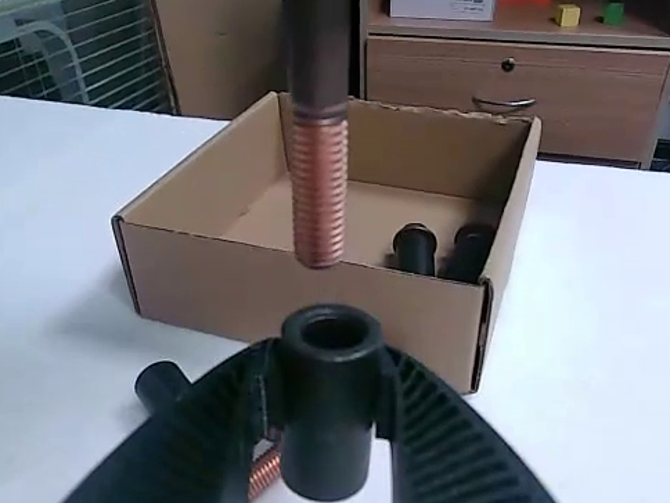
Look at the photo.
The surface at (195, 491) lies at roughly 87 mm from the camera.
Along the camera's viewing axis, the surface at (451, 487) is 89 mm out.
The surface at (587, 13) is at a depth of 1206 mm.
